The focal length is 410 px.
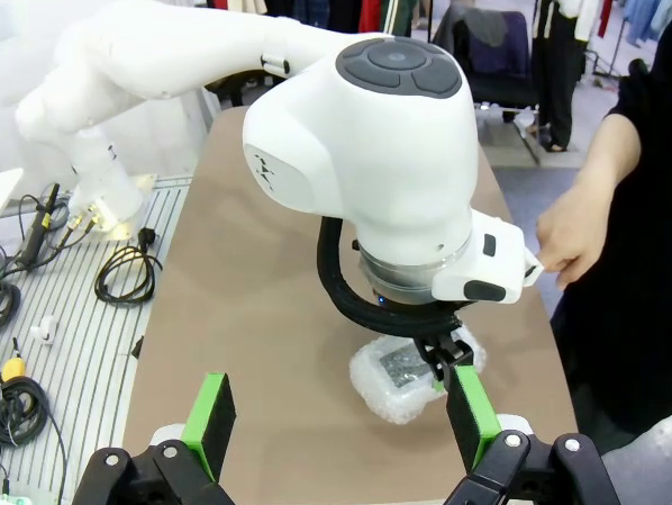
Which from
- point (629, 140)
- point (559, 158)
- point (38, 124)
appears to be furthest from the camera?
point (559, 158)

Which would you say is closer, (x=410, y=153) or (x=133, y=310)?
(x=410, y=153)

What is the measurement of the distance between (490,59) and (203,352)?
2.239 metres

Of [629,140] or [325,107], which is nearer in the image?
[325,107]

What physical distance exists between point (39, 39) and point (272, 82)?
67.62 inches

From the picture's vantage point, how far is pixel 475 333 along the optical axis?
535 mm

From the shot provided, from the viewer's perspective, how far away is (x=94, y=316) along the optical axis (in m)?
0.743

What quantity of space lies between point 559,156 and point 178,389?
245.7cm

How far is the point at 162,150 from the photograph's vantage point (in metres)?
2.012

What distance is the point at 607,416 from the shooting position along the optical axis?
0.557 m

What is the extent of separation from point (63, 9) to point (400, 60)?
1.949 meters

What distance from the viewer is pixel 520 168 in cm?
215.5

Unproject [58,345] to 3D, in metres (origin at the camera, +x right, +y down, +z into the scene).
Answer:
(-0.575, 0.190, 0.699)

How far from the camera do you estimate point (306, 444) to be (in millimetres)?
451

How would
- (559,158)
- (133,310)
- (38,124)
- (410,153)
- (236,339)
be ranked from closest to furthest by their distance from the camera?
(410,153) < (236,339) < (38,124) < (133,310) < (559,158)

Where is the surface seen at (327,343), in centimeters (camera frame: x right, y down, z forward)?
(-1.1, 12.2, 53.9)

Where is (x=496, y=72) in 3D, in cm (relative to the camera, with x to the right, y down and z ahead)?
(92.6, -104.7, 210.1)

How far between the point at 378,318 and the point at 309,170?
5.39 inches

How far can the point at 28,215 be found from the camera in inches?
38.37

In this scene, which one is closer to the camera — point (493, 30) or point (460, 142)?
point (460, 142)

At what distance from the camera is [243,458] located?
44.1 cm

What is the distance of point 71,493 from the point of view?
19.94 inches

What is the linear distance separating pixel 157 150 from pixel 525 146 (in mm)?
2131
